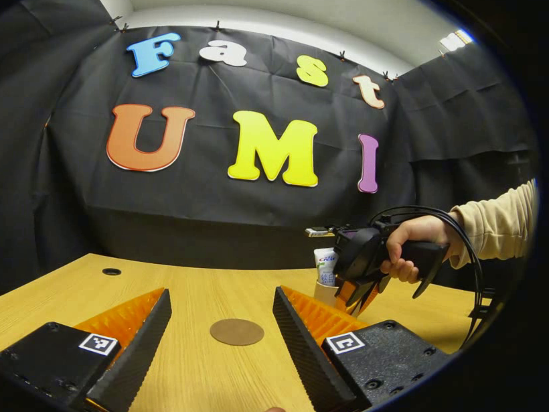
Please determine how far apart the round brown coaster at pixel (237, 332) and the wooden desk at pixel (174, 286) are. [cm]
21.4 cm

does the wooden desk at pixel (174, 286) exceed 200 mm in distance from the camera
Yes

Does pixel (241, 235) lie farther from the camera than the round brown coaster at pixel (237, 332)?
Yes

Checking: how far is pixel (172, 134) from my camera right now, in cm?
60.2 cm

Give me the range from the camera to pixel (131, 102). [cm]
54.1 cm

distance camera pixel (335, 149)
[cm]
86.6 cm

